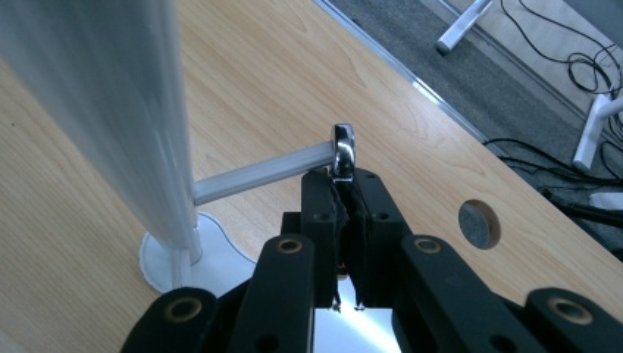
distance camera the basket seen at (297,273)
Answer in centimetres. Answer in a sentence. I can't tell, because I don't see any basket.
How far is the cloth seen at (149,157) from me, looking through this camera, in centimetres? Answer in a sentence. I can't tell, because I don't see any cloth.
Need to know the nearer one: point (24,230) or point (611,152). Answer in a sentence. In this photo, of point (24,230) and point (611,152), the one closer to the camera is point (24,230).
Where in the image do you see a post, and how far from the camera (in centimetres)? (110,111), 4.8 cm
